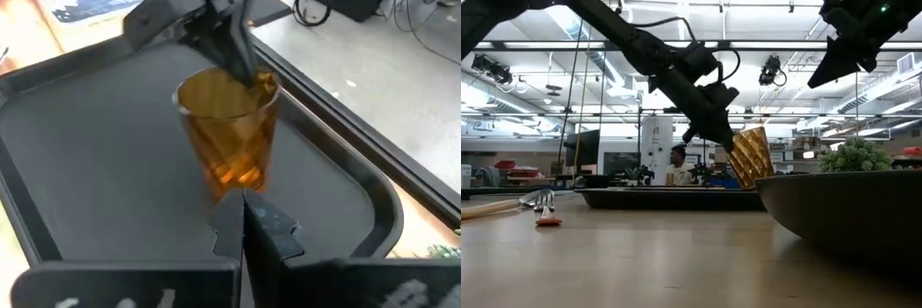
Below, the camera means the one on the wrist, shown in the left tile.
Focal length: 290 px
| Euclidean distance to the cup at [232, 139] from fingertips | 15 cm |
